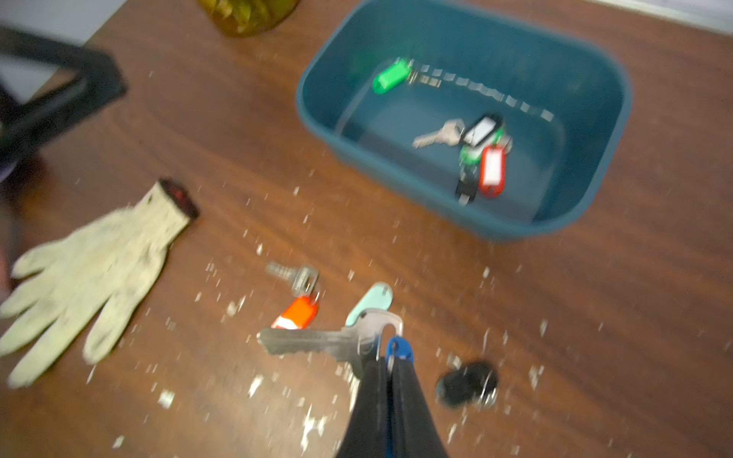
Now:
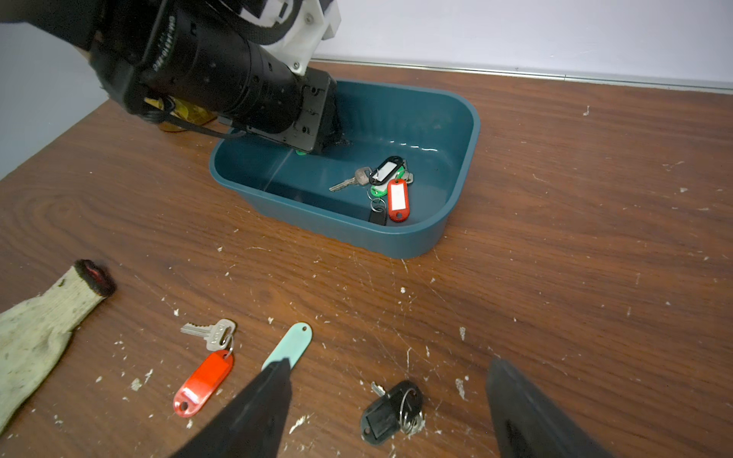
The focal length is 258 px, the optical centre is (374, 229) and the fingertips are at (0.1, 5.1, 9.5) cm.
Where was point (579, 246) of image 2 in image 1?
[691, 263]
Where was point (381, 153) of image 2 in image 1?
[477, 104]
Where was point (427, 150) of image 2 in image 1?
[535, 114]
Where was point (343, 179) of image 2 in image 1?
[427, 131]
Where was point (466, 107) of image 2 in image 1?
[616, 77]
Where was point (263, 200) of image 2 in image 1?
[346, 150]
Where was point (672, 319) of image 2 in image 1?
out of view
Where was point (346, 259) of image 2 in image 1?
[427, 228]
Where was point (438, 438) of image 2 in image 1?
[506, 416]
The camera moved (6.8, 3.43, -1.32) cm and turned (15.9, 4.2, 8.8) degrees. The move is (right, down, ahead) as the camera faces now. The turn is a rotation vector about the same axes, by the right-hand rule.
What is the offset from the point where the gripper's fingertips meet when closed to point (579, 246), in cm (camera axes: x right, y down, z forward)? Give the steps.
In image 1: (691, 263)
Lens distortion: small
Corrected for the turn = (691, 263) rotated by (-15.9, -4.2, -8.8) degrees = (668, 286)
Shift in x = 668 - 579 = 89 px
Pixels from centre = 668 - 374 = 294 px
Depth = (focal length · move right - pixels from centre · move ahead) / shift = (258 · 6.8 - 294 · (-1.32)) / 89 = (1754.4 - (-388.08)) / 89 = 2142.48 / 89 = 24.1 cm
Right of the camera = (x - centre x) · depth / focal length = (579 - 374) · 24.1 / 258 = 19.1 cm
Down from the camera = (y - centre y) · depth / focal length = (246 - 229) · 24.1 / 258 = 1.6 cm
From the fingertips = (right, down, depth) - fingertips = (19.1, 1.6, 24.1) - (0.1, 5.1, 9.5) = (19.0, -3.5, 14.6) cm
Is that point where the fingertips would close? no
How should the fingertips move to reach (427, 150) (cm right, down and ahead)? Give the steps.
In image 1: (535, 114)
Lens distortion: small
Corrected for the turn = (535, 114) rotated by (-15.9, -4.2, -8.8) degrees = (486, 176)
Shift in x = 486 - 427 = 59 px
Pixels from centre = 486 - 374 = 112 px
Depth = (focal length · move right - pixels from centre · move ahead) / shift = (258 · 6.8 - 112 · (-1.32)) / 59 = (1754.4 - (-147.84)) / 59 = 1902.24 / 59 = 32.2 cm
Right of the camera ≈ 6.5 cm
Down from the camera ≈ -9.2 cm
From the fingertips = (right, down, depth) - fingertips = (6.5, -9.2, 32.2) - (0.1, 5.1, 9.5) = (6.4, -14.3, 22.7) cm
Is that point where the fingertips would close? no
